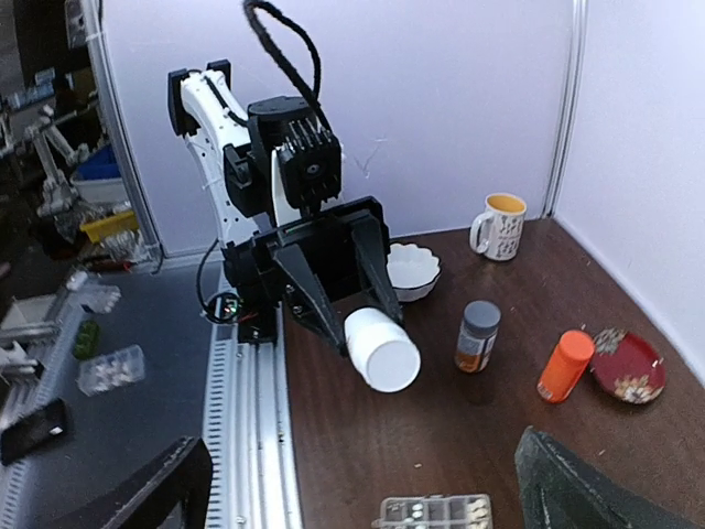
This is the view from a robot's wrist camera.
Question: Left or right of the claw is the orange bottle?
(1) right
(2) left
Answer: 1

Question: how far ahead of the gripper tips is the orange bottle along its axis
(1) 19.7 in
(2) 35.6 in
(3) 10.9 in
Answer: 3

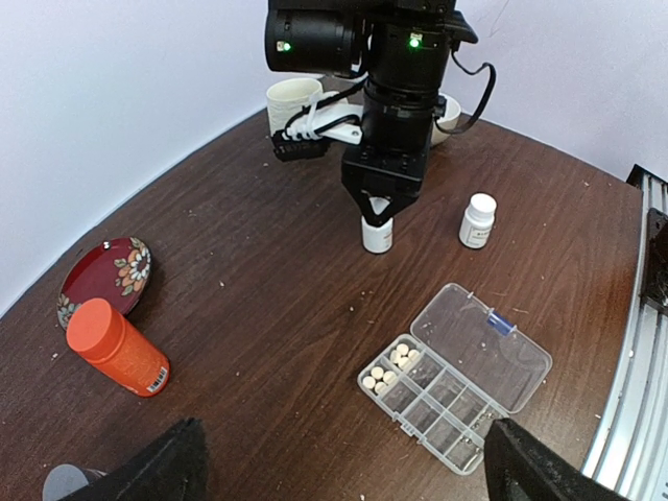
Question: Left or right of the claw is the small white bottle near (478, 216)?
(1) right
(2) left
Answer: 1

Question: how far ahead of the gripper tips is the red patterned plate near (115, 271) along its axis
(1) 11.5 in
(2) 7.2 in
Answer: 1

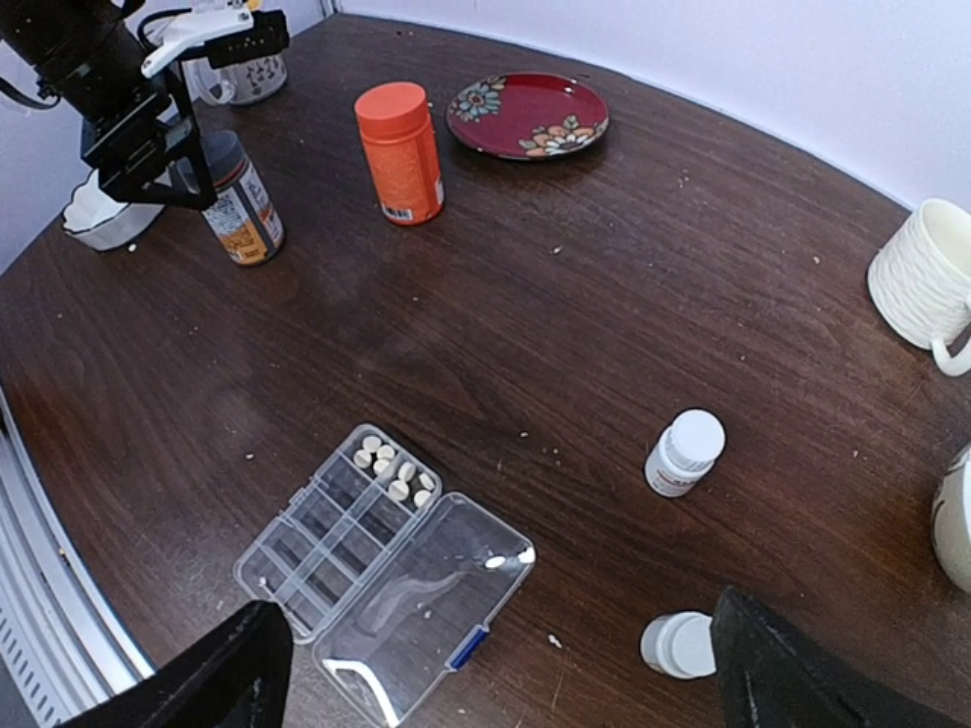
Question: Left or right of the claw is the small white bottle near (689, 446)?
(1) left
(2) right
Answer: 2

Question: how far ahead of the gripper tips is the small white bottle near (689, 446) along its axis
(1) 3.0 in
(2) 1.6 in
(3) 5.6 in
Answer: 3

